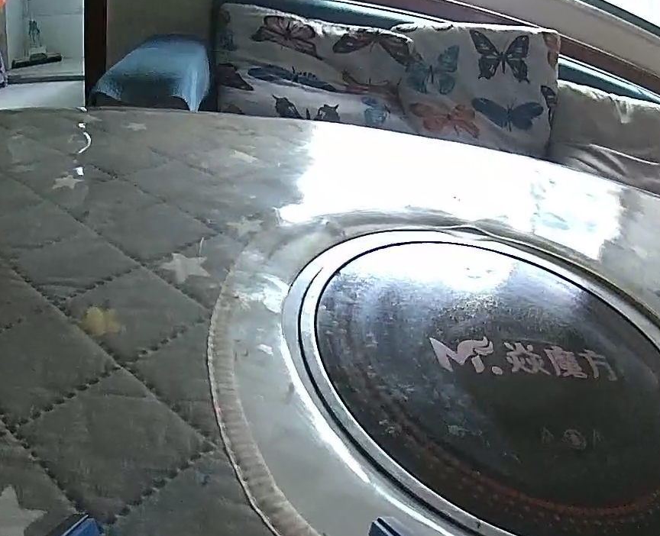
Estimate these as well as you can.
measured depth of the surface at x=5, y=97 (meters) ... 2.96
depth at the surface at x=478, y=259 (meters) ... 0.36
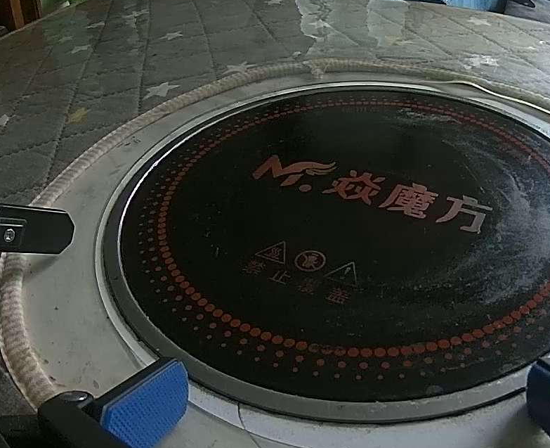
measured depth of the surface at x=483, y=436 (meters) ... 0.14
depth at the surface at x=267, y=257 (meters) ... 0.21
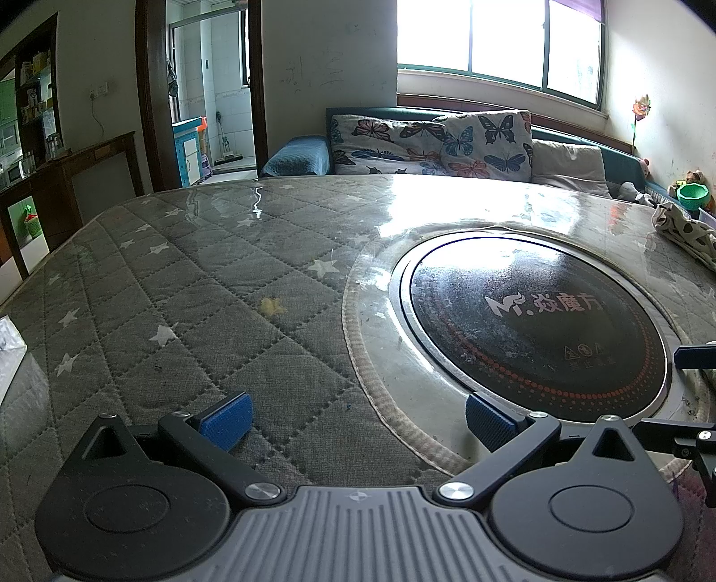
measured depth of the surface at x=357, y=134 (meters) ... 1.58
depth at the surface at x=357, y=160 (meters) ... 1.54
